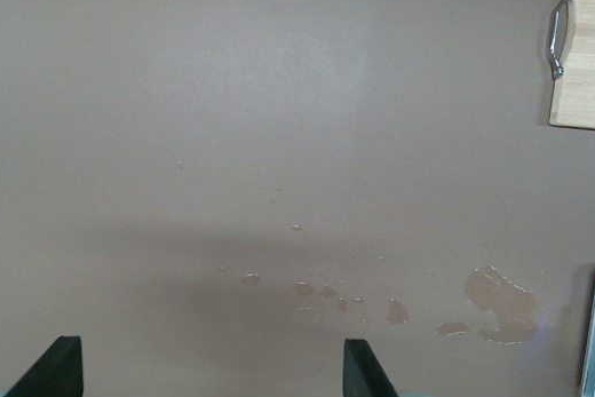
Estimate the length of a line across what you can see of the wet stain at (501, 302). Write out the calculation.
True size ≈ 11.6 cm
Edge pixels: (489, 266), (516, 343)
Size in the image = √((516 − 489)² + (343 − 266)²) = 82 px
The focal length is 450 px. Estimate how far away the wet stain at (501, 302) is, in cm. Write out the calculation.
Depth = focal length × true size / size in the image = 450 × 11.6 / 82 = 63.7 cm
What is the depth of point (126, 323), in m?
0.629
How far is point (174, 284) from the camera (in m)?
0.621
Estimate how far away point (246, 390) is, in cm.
63.2
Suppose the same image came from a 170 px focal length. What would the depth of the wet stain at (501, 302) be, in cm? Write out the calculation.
Depth = focal length × true size / size in the image = 170 × 11.6 / 82 = 24.0 cm
